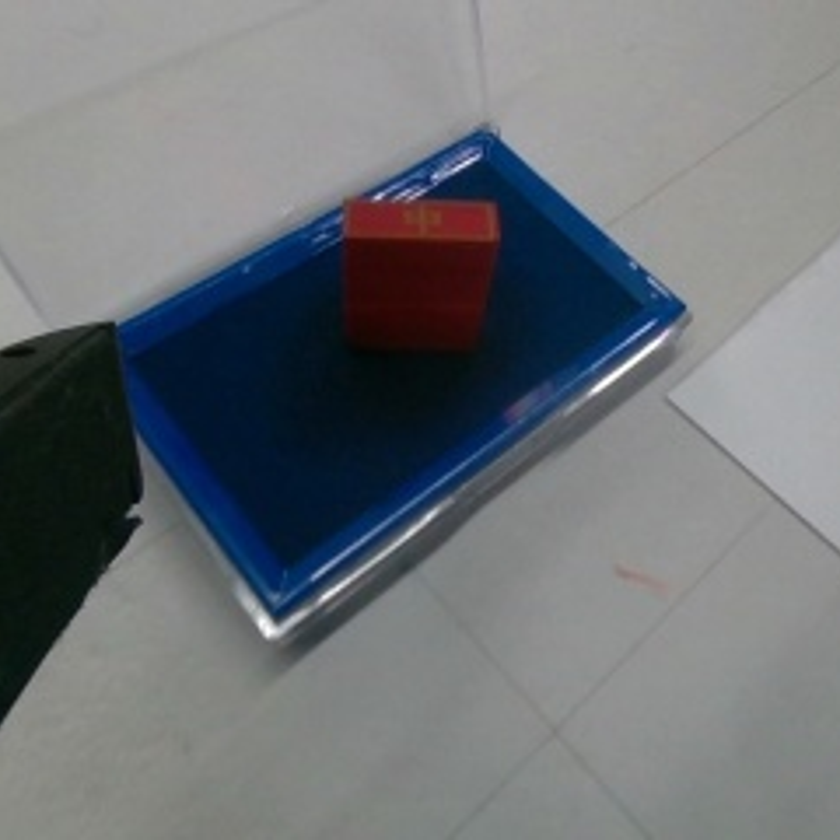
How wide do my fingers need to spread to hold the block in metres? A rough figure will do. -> 0.03
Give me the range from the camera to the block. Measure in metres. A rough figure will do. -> 0.17
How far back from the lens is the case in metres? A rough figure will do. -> 0.17
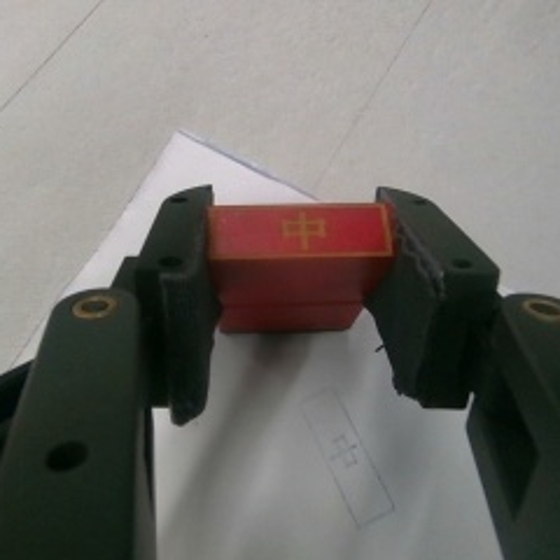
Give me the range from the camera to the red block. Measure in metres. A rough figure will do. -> 0.10
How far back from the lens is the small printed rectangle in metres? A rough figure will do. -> 0.12
